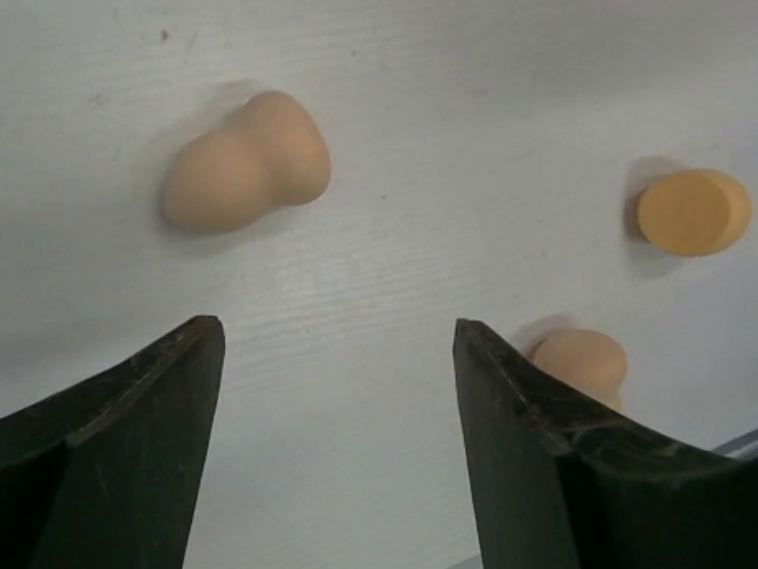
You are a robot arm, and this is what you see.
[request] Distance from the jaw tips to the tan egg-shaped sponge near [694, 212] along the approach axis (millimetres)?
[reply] 115 millimetres
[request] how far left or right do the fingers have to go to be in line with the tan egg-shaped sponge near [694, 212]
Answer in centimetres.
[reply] Right 15.3 centimetres
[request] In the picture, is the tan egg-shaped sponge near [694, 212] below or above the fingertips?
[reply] Above
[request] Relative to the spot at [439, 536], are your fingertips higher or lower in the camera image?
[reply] Higher
